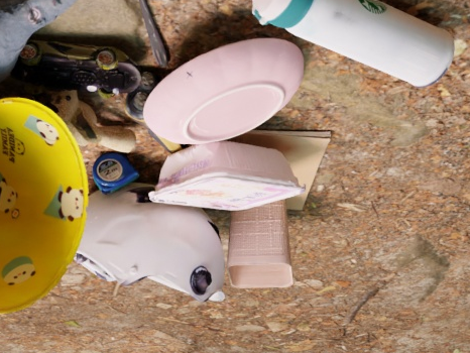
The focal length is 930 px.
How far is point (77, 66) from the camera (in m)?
1.032
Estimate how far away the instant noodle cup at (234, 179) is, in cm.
118.6
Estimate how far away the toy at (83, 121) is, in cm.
114.5
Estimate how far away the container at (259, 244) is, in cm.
133.7
